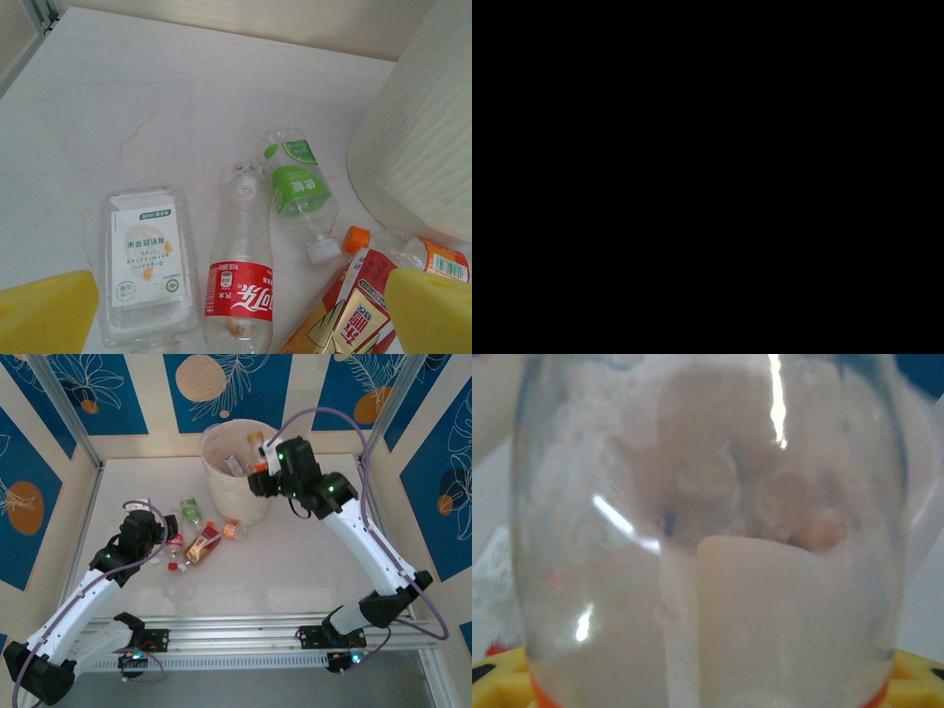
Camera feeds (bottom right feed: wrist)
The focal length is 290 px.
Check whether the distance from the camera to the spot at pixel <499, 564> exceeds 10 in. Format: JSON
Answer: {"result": true}
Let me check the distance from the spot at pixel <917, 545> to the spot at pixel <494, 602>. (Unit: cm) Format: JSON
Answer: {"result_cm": 69.4}
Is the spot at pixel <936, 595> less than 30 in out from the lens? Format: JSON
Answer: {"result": true}
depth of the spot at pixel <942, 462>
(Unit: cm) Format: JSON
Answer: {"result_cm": 46.4}
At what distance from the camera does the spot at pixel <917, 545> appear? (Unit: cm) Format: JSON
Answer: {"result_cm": 49.3}
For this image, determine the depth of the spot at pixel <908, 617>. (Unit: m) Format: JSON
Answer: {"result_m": 0.436}
